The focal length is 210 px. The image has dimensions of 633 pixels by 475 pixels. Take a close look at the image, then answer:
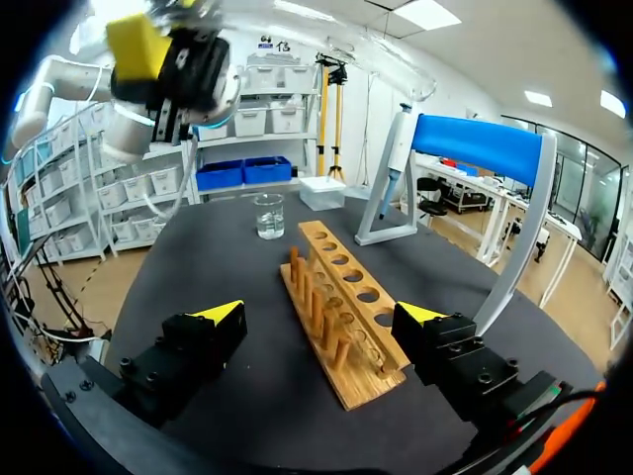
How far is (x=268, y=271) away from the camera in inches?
13.47

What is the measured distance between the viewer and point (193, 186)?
1.542 meters

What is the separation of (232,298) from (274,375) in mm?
141

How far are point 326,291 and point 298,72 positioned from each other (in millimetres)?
1866

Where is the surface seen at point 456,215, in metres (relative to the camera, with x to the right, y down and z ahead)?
(2.087, -0.243, 2.726)

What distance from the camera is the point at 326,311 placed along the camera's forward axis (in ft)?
0.594

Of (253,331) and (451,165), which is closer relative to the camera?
(253,331)

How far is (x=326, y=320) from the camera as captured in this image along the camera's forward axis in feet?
0.576

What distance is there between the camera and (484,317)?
0.182m

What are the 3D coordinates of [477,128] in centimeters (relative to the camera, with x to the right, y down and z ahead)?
(21.3, -14.0, 19.9)

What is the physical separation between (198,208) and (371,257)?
1.867 ft

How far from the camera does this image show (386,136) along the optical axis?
2576 mm

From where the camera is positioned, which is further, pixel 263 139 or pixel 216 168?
pixel 216 168

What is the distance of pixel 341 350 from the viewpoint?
15.6 centimetres

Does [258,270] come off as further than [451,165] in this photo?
No

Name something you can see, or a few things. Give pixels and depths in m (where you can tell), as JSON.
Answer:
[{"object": "pipette", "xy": [394, 148], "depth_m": 0.307}, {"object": "rack", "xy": [341, 302]}, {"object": "blue stand", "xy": [475, 148], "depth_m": 0.207}, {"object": "beaker", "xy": [268, 215]}, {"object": "white box", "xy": [321, 191], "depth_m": 0.563}]

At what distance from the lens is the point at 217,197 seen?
78.24 inches

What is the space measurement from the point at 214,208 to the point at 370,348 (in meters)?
0.605
